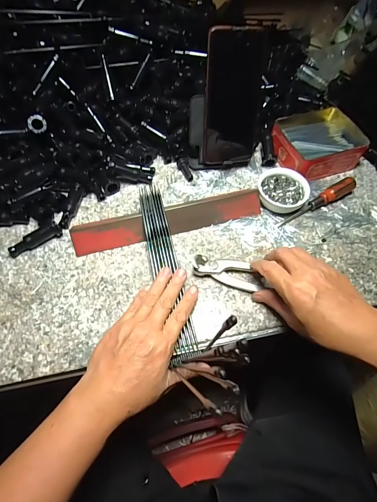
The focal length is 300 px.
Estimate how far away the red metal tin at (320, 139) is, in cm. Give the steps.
Edges: (272, 143), (369, 143)
Actual size parallel to the image plane ≈ 15.4 cm
Size in pixels = 369 - 272 = 97 px
Depth = focal length * actual size / size in pixels = 300 * 15.4 / 97 = 47.6 cm
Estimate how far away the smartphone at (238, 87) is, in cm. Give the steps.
Edges: (237, 26), (228, 164)
Actual size parallel to the image plane ≈ 19.3 cm
Size in pixels = sqrt((237 - 228)^2 + (164 - 26)^2) = 138 px
Depth = focal length * actual size / size in pixels = 300 * 19.3 / 138 = 42.0 cm
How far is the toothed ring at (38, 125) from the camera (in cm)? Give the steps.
Edges: (27, 124), (46, 124)
Actual size parallel to the image plane ≈ 2.9 cm
Size in pixels = 46 - 27 = 19 px
Depth = focal length * actual size / size in pixels = 300 * 2.9 / 19 = 45.8 cm
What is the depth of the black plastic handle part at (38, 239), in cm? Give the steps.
Edges: (8, 252), (61, 227)
Actual size parallel to the image plane ≈ 7.5 cm
Size in pixels = sqrt((61 - 8)^2 + (252 - 227)^2) = 59 px
Depth = focal length * actual size / size in pixels = 300 * 7.5 / 59 = 38.1 cm
